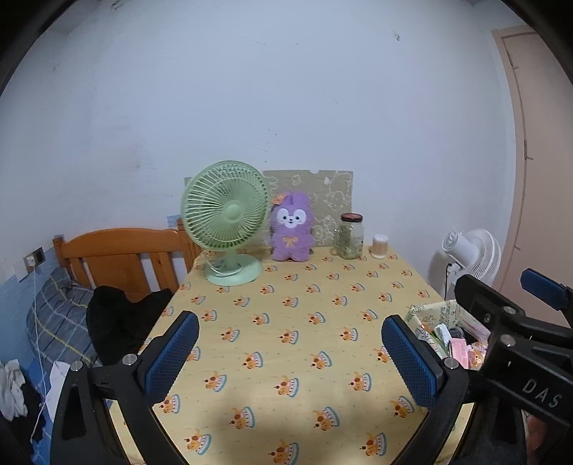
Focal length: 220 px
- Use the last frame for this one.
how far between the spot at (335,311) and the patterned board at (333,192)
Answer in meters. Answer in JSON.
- {"value_m": 0.443}
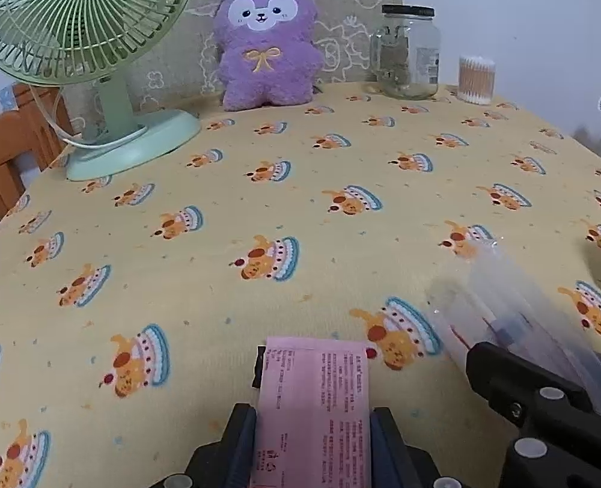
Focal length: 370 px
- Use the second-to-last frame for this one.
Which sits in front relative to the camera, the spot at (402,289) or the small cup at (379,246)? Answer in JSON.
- {"value": "spot at (402,289)"}
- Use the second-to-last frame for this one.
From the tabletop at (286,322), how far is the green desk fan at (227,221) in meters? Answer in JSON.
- {"value_m": 0.254}
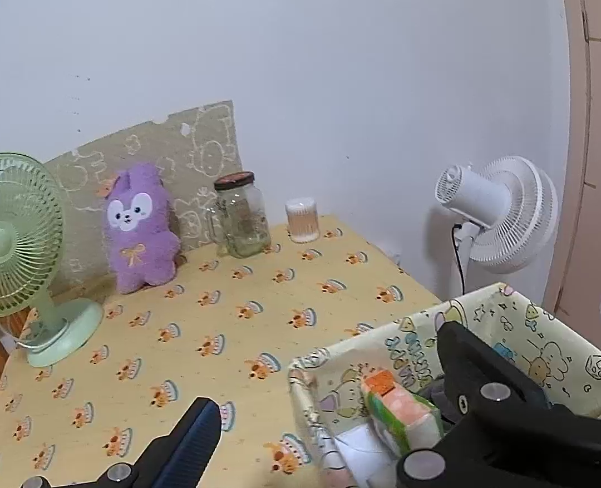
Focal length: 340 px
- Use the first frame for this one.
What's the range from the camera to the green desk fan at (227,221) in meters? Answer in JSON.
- {"value_m": 0.475}
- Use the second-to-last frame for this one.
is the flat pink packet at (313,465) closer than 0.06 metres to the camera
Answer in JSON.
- {"value": false}
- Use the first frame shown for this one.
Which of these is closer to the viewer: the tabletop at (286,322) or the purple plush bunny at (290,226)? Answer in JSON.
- {"value": "tabletop"}
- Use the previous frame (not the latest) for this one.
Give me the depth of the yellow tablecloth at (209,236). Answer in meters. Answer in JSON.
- {"value_m": 0.227}
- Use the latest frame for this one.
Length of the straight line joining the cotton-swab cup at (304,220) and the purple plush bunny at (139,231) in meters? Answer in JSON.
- {"value_m": 0.293}
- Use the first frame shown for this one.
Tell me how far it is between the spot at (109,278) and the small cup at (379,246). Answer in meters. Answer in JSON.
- {"value_m": 1.172}
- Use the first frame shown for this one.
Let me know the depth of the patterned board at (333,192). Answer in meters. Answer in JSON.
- {"value_m": 0.752}
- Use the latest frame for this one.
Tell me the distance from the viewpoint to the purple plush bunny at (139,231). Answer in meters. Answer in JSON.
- {"value_m": 0.549}
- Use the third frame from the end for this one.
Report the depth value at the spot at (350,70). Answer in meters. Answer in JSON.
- {"value_m": 0.569}
